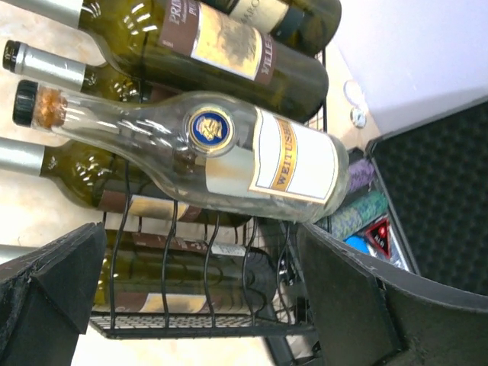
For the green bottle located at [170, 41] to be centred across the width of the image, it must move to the right.
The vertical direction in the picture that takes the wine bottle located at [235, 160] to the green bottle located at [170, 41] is up.
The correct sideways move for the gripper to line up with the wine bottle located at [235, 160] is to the right.
